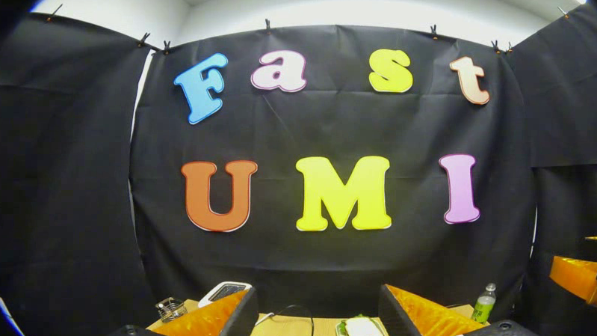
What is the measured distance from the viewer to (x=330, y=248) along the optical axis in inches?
31.17

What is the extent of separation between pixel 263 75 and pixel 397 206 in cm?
78.9

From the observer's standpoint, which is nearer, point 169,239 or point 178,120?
point 169,239

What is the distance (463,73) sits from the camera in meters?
0.831

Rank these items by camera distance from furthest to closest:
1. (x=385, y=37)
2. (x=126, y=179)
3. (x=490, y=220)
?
(x=385, y=37) → (x=126, y=179) → (x=490, y=220)

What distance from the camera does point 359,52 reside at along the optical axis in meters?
0.895

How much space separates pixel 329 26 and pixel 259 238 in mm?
1081

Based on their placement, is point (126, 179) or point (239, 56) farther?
point (239, 56)

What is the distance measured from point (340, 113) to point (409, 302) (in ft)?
2.747

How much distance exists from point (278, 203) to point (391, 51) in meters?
0.874

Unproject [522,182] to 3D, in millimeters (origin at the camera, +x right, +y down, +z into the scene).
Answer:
(957, 41, 683)

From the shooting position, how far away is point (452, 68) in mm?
838

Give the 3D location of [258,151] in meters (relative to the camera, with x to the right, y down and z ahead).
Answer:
(-0.149, -0.070, 0.870)

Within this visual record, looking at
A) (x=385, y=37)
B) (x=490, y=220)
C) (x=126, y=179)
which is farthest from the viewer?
(x=385, y=37)

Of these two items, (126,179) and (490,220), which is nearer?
(490,220)

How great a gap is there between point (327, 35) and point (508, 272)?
4.671ft

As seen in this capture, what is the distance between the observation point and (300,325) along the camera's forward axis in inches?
24.81

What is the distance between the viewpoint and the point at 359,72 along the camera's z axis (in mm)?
882

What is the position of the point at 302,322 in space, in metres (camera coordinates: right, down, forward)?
(-0.002, 0.592, 0.651)

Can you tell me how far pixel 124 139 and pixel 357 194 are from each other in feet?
3.201

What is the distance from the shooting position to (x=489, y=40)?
2.818 ft

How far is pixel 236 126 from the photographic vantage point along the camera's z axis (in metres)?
0.890

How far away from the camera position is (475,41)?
0.869 m
